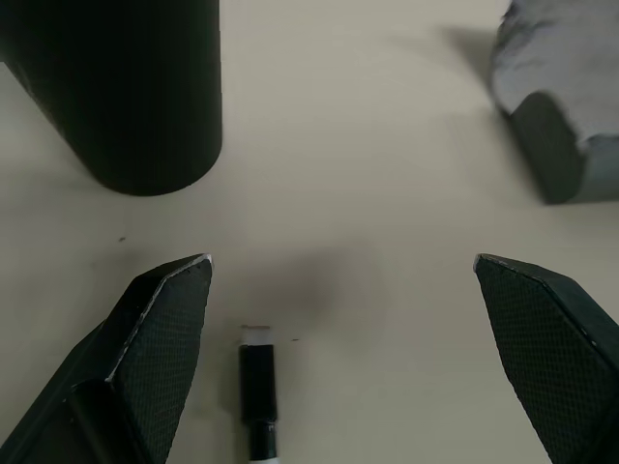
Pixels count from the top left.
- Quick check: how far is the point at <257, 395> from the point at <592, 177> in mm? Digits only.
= 163
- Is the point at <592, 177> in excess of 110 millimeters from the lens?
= yep
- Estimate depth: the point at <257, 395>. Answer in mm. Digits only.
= 119
